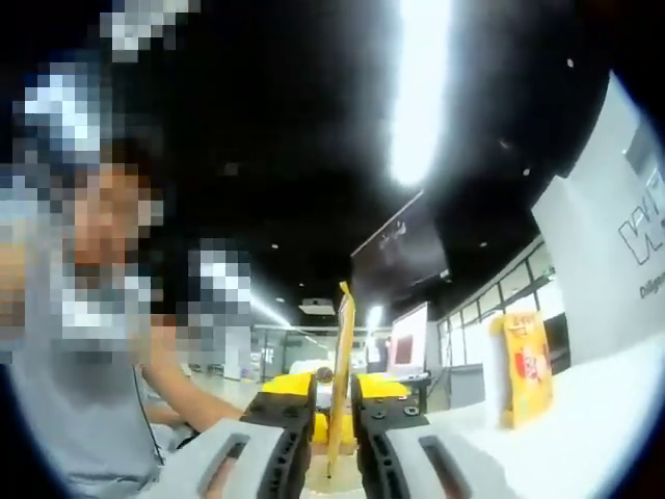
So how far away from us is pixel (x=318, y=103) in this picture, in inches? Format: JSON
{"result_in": 56}
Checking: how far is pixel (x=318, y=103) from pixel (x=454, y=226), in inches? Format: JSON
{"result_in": 88}
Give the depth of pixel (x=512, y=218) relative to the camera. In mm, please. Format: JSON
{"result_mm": 2313}
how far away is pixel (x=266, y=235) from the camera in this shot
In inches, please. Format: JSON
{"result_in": 110}
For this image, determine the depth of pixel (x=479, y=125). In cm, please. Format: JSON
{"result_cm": 142}
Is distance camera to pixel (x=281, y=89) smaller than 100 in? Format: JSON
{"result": true}
